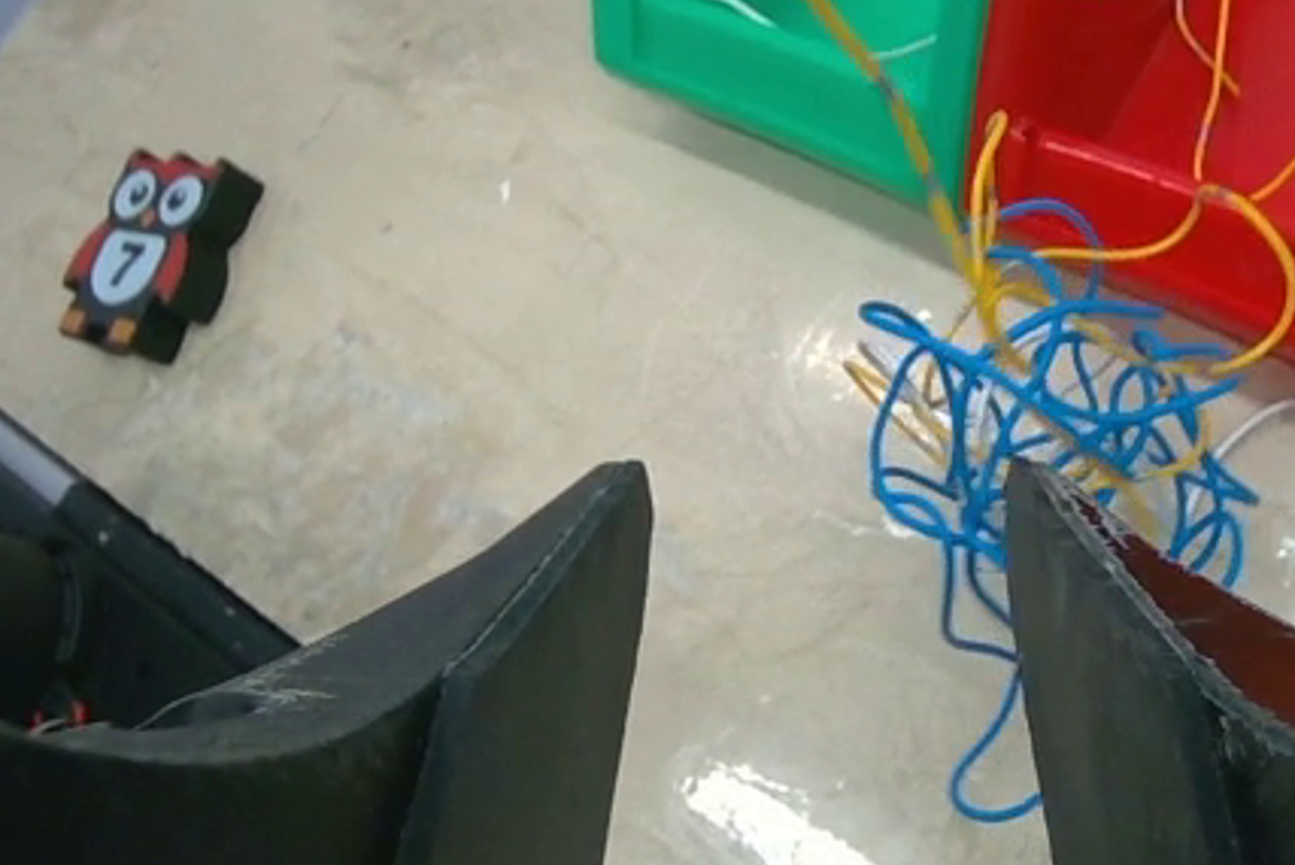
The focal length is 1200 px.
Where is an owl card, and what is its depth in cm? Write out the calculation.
Location: (150, 271)
Edges: (118, 353), (192, 160)
Size in pixels = sqrt((192 - 118)^2 + (353 - 160)^2) = 207 px
Real size ≈ 6.8 cm
Distance = focal length * real size / size in pixels = 1200 * 6.8 / 207 = 39.4 cm
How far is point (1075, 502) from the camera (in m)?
0.124
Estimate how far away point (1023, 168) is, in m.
0.260
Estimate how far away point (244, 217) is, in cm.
39.9
